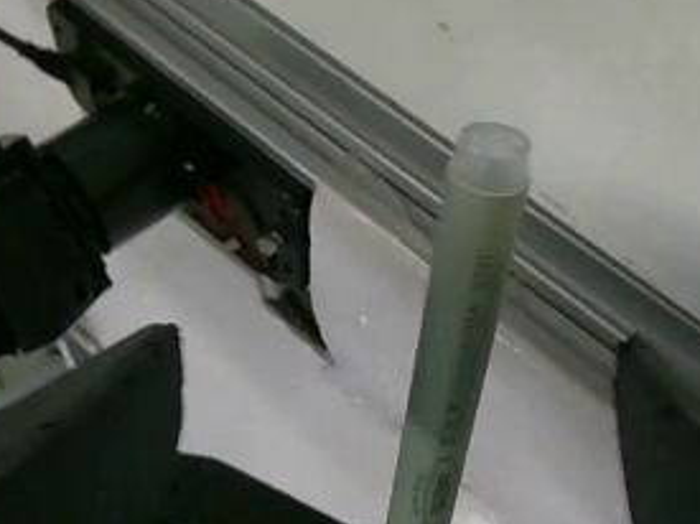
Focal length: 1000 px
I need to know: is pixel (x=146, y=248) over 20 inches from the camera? Yes
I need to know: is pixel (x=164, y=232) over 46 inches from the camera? No
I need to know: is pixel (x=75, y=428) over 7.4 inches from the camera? No
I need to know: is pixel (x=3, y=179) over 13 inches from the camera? Yes
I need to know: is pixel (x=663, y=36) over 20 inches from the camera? No
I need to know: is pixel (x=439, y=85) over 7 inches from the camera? Yes
